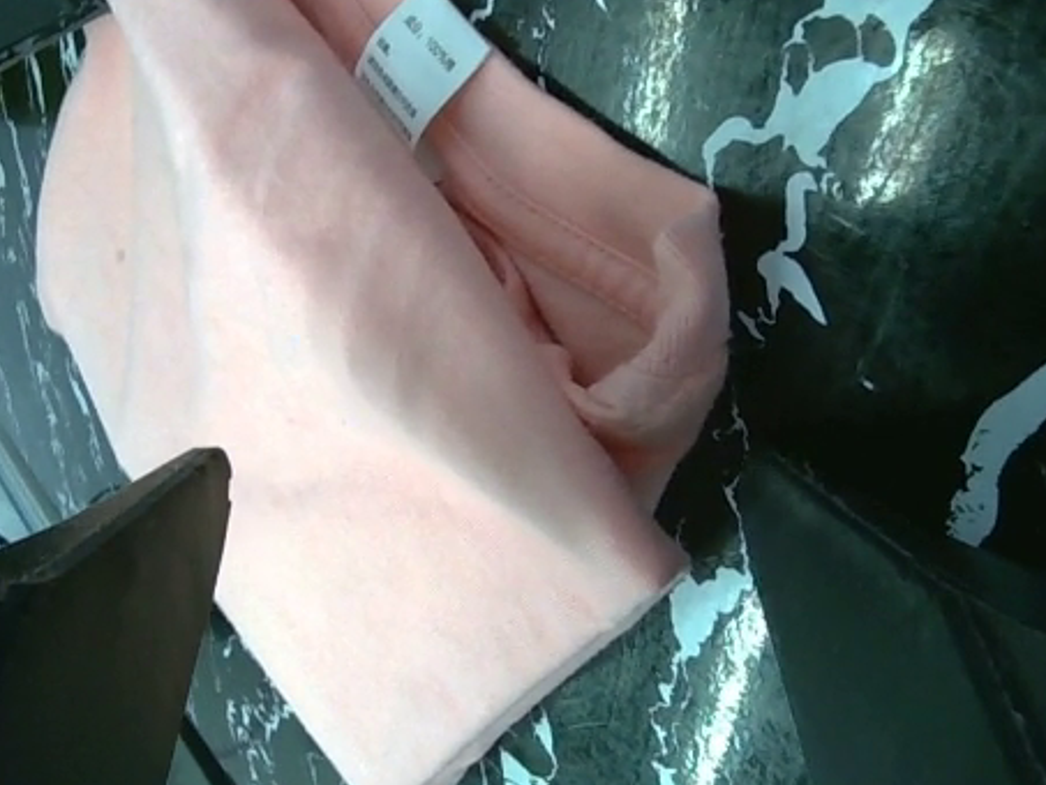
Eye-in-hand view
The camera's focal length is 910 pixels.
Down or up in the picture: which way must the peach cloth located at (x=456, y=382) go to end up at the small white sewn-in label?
up
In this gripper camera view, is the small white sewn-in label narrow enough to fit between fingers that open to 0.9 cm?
nope
